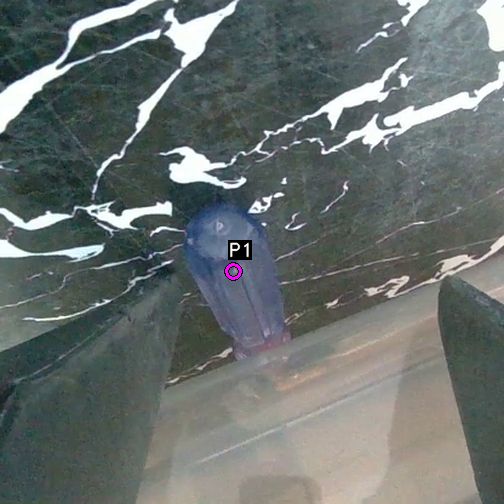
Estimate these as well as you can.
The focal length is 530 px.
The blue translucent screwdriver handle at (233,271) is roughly 2.1 cm across.
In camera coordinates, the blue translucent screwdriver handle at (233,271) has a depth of 13.1 cm.
